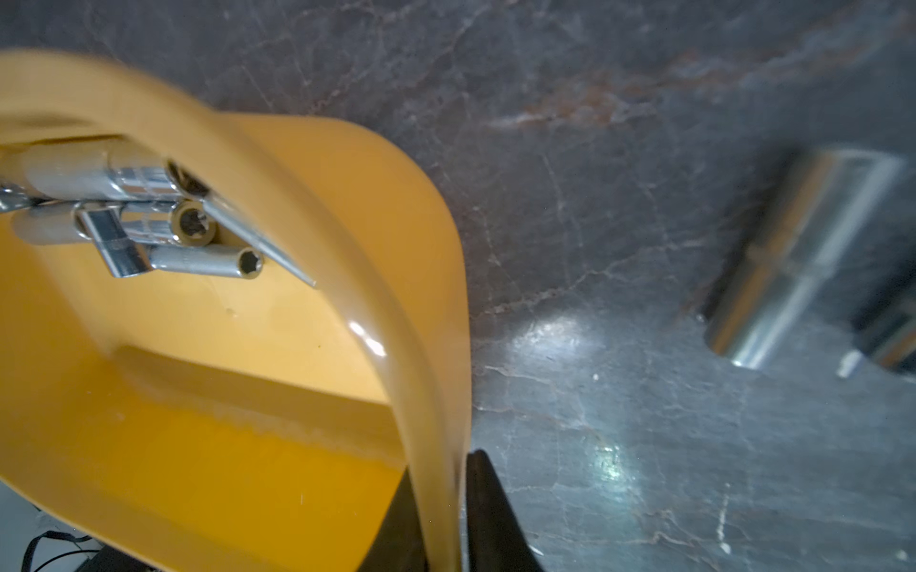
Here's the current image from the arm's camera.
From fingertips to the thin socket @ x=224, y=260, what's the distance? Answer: 104 millimetres
